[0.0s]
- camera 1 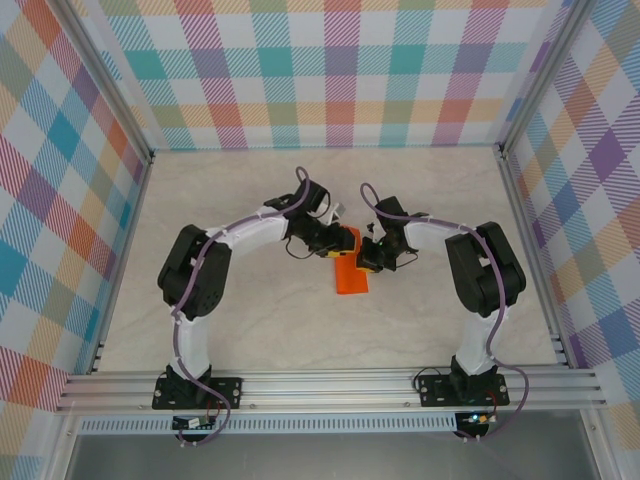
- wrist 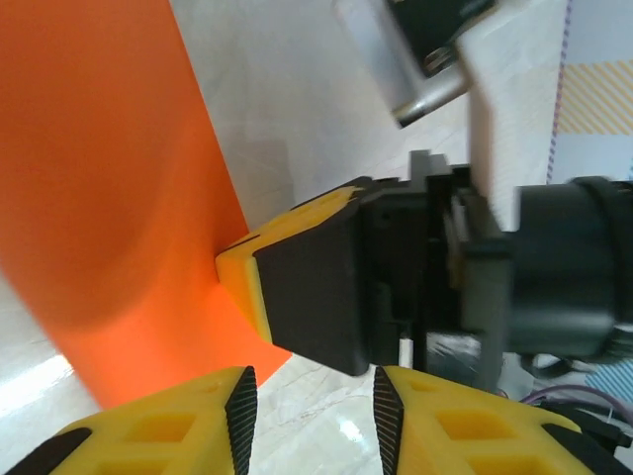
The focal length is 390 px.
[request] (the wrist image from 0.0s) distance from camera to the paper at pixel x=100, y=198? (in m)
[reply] From the look of it, the paper at pixel x=100, y=198 is 0.124 m from the camera.
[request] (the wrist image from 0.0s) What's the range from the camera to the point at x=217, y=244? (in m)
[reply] The depth of the point at x=217, y=244 is 0.160 m.
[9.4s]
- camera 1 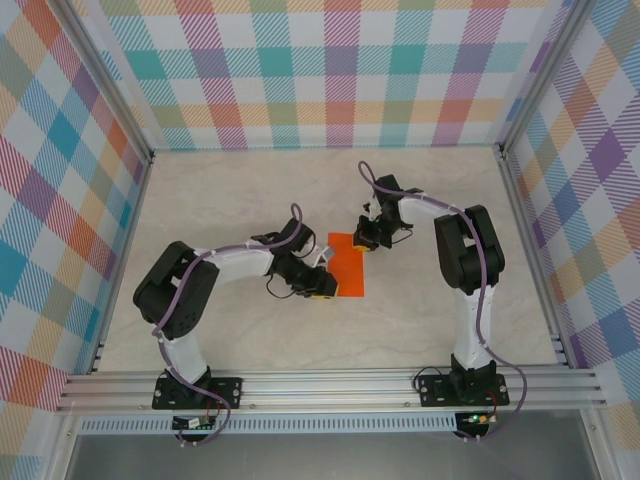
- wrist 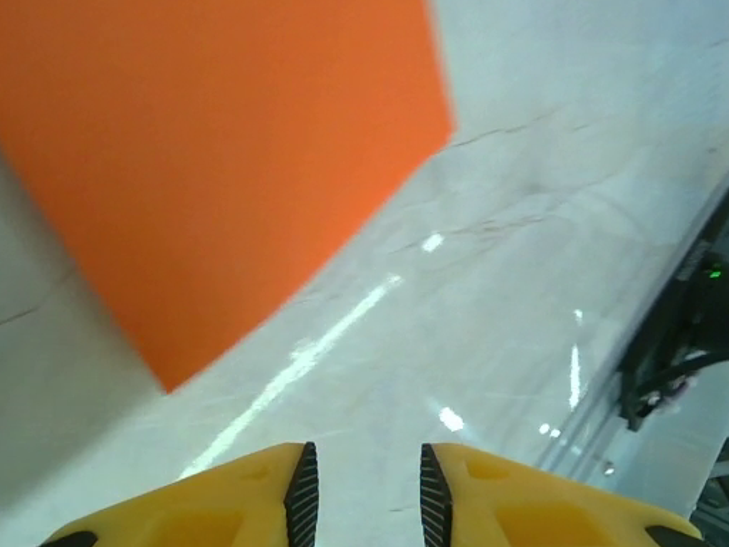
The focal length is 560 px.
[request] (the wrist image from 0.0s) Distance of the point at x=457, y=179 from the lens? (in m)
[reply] The point at x=457, y=179 sits 0.132 m from the camera.
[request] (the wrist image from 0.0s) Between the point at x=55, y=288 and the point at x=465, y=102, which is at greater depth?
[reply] Of the point at x=55, y=288 and the point at x=465, y=102, the camera is farther from the point at x=465, y=102.
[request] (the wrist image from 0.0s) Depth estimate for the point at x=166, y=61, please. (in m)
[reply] The estimated depth of the point at x=166, y=61 from the camera is 0.129 m.
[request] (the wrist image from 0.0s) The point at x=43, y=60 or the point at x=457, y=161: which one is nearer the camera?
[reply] Of the point at x=43, y=60 and the point at x=457, y=161, the camera is closer to the point at x=43, y=60.
